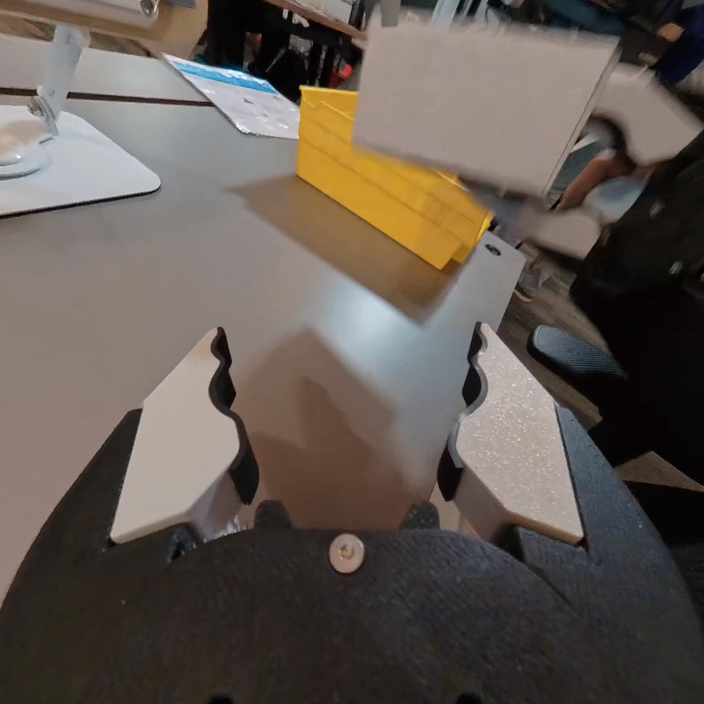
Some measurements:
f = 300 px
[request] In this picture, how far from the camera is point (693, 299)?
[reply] 22.3 centimetres.
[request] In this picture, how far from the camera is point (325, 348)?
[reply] 26.0 centimetres.
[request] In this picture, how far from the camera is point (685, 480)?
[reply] 118.3 centimetres.
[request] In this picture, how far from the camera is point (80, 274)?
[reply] 21.9 centimetres.
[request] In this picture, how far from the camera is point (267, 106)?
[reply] 59.3 centimetres.
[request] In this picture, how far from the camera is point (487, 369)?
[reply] 10.1 centimetres.
